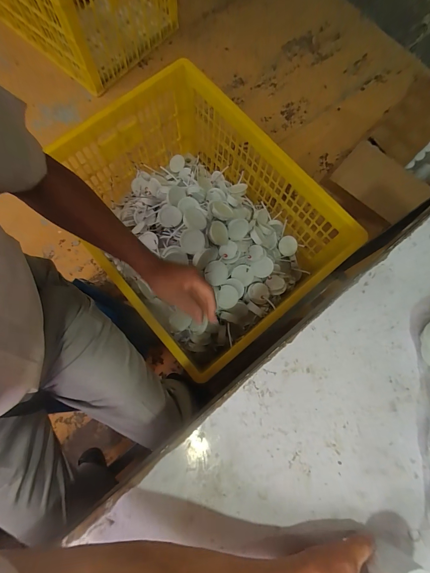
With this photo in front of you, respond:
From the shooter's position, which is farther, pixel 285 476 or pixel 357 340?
pixel 357 340

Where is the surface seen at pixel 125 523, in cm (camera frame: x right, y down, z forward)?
(-11.3, 30.0, 33.8)

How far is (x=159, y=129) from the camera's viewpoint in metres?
1.04

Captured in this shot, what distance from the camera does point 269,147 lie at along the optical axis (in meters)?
0.90

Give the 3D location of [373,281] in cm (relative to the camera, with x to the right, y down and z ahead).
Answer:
(23.6, -0.6, 43.4)

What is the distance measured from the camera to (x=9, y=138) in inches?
11.90

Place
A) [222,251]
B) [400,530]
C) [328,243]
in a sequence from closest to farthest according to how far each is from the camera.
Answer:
[400,530], [222,251], [328,243]

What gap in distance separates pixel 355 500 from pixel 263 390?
6.89 inches

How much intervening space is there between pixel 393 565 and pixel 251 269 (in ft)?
2.34

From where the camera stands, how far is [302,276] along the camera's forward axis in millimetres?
1059

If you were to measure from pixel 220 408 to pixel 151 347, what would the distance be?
738 mm

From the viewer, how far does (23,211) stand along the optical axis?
1115 mm

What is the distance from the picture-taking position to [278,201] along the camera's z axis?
40.35 inches

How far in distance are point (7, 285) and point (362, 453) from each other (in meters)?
0.47

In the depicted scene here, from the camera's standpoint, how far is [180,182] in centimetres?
106.1

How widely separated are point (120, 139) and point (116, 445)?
1098 mm

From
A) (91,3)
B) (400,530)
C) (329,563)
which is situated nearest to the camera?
(329,563)

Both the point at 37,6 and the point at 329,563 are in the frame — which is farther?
the point at 37,6

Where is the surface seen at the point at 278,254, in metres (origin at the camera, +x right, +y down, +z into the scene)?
(0.230, -0.115, 1.053)

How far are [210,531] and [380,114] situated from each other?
1.69m

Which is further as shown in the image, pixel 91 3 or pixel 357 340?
pixel 91 3

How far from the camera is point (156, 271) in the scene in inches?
16.64

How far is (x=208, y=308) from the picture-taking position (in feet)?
1.44
